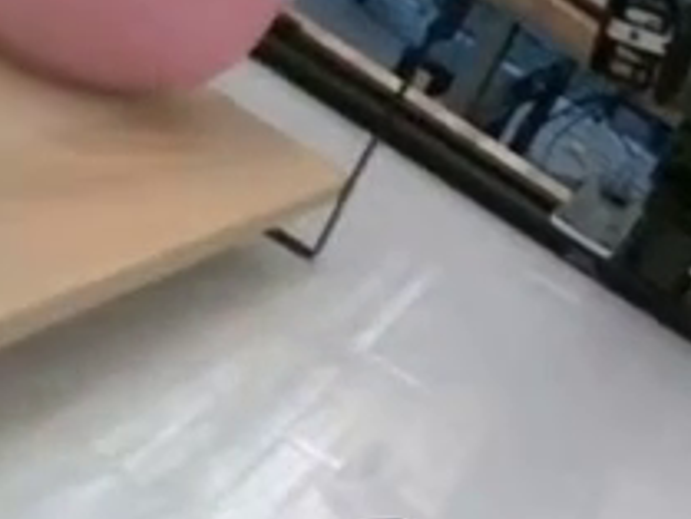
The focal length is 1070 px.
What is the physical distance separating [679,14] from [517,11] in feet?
5.078

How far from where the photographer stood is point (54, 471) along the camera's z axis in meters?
0.352

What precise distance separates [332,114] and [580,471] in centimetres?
37.5

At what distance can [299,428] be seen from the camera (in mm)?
429

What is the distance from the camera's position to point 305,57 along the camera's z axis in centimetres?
82.8

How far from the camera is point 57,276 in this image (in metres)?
0.353

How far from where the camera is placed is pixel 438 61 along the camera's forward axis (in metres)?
2.910

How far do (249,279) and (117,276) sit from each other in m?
0.149

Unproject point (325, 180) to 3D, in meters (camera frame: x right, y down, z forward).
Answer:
(-0.006, -0.036, 0.528)

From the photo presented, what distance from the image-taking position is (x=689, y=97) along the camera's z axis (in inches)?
21.61

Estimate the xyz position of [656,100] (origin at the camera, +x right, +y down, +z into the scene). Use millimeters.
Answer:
(168, -87, 572)

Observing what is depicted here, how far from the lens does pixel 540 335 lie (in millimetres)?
618

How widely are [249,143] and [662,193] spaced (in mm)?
334

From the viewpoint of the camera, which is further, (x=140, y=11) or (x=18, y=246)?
(x=140, y=11)

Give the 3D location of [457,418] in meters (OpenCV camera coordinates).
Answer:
(0.051, 0.072, 0.487)

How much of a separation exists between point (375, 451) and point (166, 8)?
0.186 m

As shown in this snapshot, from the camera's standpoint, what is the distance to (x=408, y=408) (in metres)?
0.479

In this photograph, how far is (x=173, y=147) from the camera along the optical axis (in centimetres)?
47.5

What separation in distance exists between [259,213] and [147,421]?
0.110 metres
